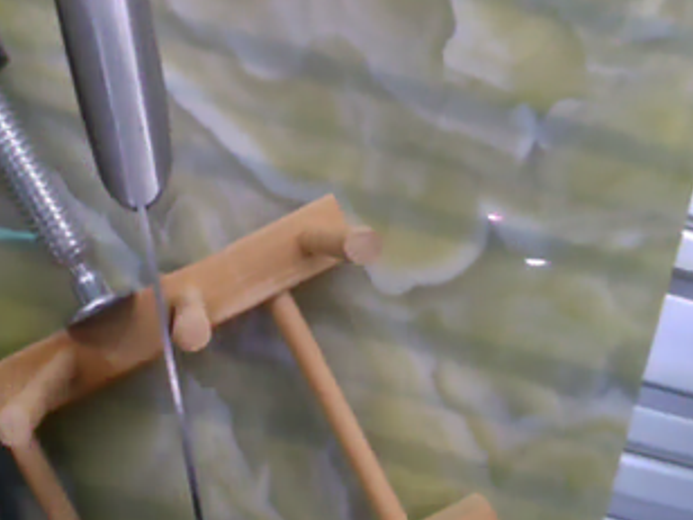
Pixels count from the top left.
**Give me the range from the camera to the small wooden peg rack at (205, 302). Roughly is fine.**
Looks like 0.33m.

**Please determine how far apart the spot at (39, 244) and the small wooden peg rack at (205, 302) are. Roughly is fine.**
0.06m

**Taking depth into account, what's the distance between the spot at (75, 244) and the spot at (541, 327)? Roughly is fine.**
0.16m or so.

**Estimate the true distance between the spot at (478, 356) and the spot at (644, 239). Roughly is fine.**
Roughly 0.07m.

